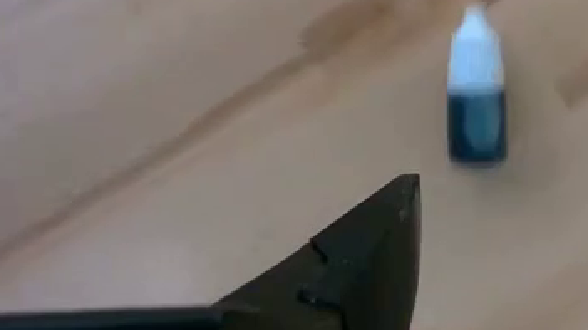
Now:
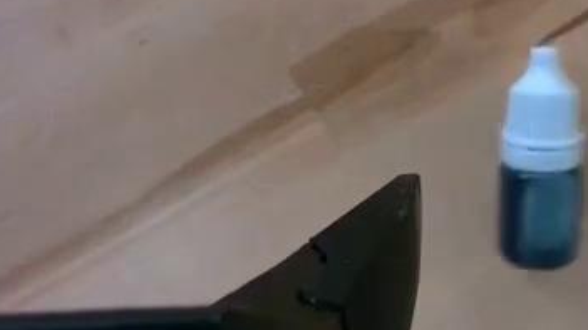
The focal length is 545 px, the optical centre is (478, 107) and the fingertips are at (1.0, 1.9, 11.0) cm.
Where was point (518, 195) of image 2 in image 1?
[461, 115]
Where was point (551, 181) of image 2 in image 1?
[484, 103]
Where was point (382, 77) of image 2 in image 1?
[365, 35]
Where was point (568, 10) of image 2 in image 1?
out of view
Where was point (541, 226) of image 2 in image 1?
[478, 133]
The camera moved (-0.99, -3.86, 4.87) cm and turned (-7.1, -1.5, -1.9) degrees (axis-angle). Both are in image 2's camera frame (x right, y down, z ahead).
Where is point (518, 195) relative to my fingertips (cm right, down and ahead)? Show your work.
In image 1: (461, 115)
Lens distortion: small
Corrected for the turn = (461, 115) rotated by (7.1, 1.5, 1.9) degrees = (476, 47)
Shift in y = 47 - 195 = -148 px
Pixels from centre = 47 - 107 = -60 px
Depth = (focal length × move down - pixels from centre × move ahead) / shift = (545 × (-3.86) - (-60) × 4.87) / (-148) = (-2103.7 - (-292.2)) / (-148) = -1811.5 / (-148) = 12.2 cm
Right of the camera = (x - centre x) × depth / focal length = (518 - 478) × 12.2 / 545 = 0.9 cm
Down from the camera = (y - centre y) × depth / focal length = (195 - 107) × 12.2 / 545 = 2.0 cm
Offset = (right, down, depth) - fingertips = (0.9, 2.0, 12.2) - (1.0, 1.9, 11.0) = (-0.1, 0.1, 1.2) cm
Between the fingers? maybe
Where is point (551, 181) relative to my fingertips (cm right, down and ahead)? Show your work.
In image 1: (484, 103)
Lens distortion: small
Corrected for the turn = (484, 103) rotated by (7.1, 1.5, 1.9) degrees = (500, 35)
Shift in y = 35 - 181 = -146 px
Pixels from centre = 35 - 107 = -72 px
Depth = (focal length × move down - pixels from centre × move ahead) / shift = (545 × (-3.86) - (-72) × 4.87) / (-146) = (-2103.7 - (-350.64)) / (-146) = -1753.06 / (-146) = 12.0 cm
Right of the camera = (x - centre x) × depth / focal length = (551 - 478) × 12.0 / 545 = 1.6 cm
Down from the camera = (y - centre y) × depth / focal length = (181 - 107) × 12.0 / 545 = 1.6 cm
Offset = (right, down, depth) - fingertips = (1.6, 1.6, 12.0) - (1.0, 1.9, 11.0) = (0.6, -0.3, 1.0) cm
Between the fingers? maybe
